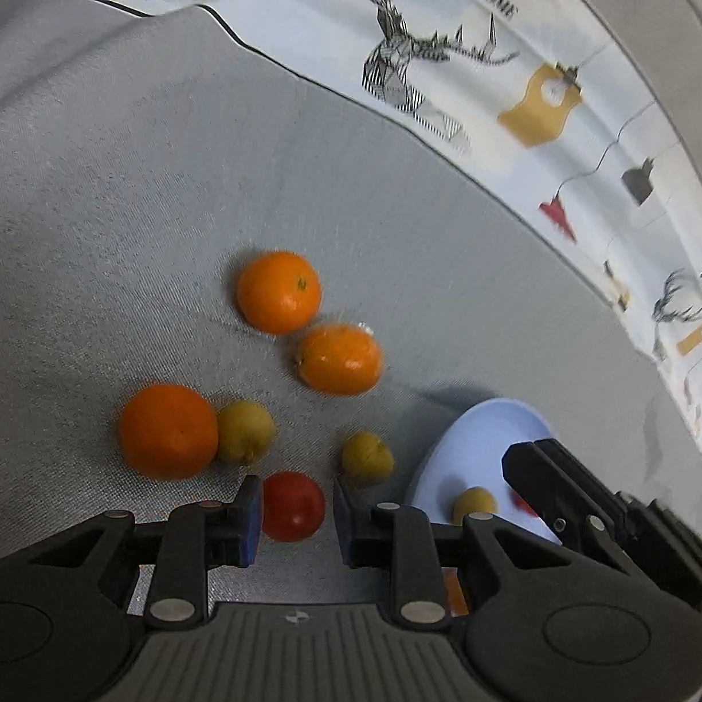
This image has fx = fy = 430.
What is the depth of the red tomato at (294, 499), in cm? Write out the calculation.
True size ≈ 2.7 cm
Edges: (293, 542), (295, 472)
Apparent size = √((295 − 293)² + (542 − 472)²) = 70 px
Depth = focal length × true size / apparent size = 430 × 2.7 / 70 = 16.6 cm
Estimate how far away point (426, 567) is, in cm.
7.3
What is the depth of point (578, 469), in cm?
15.7
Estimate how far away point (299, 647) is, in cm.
5.3
